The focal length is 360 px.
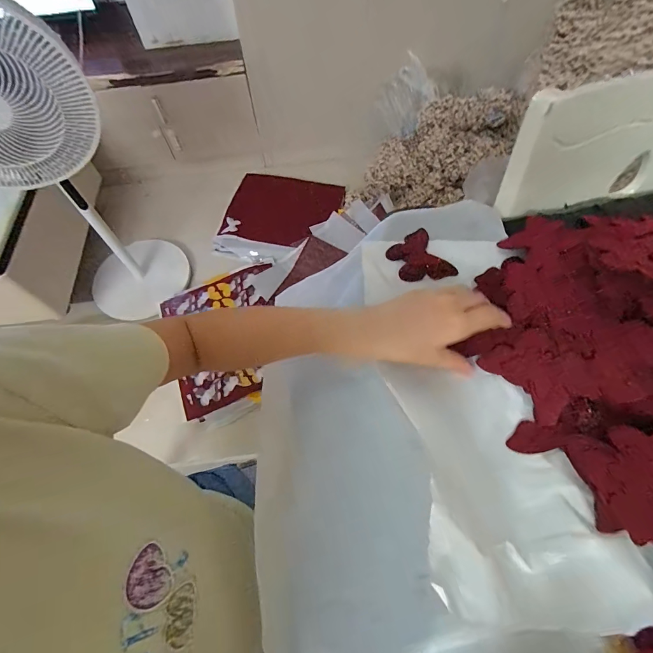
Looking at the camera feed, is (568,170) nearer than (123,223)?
Yes

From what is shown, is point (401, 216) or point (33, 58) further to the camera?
point (33, 58)

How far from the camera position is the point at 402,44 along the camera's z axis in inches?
52.10

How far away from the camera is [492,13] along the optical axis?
3.934 feet

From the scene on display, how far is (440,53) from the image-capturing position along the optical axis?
1354mm

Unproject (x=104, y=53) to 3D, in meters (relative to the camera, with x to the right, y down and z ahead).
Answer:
(-0.802, -0.984, 1.288)

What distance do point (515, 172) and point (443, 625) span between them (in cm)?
51.1

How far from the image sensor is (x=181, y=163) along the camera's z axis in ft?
4.597

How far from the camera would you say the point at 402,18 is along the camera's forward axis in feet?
4.105

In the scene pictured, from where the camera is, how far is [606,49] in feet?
2.922

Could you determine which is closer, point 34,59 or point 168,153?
point 34,59

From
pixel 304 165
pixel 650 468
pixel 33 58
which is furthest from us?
pixel 304 165

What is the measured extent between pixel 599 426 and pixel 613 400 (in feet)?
0.096

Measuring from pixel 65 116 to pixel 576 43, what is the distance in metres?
1.240

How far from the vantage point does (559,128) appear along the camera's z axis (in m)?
0.431

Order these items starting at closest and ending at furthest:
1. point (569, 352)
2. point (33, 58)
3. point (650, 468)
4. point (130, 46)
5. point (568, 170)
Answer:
point (650, 468)
point (569, 352)
point (568, 170)
point (33, 58)
point (130, 46)

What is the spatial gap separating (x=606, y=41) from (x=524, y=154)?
78.8 cm

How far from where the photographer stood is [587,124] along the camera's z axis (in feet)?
1.433

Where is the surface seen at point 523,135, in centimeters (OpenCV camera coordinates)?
(24.7, -23.9, 44.7)

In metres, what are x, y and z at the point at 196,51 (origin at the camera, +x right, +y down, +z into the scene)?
(-0.427, -0.903, 1.171)

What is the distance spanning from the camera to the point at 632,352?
35.1 cm

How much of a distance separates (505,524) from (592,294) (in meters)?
0.242

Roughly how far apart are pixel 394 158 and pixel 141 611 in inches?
50.50
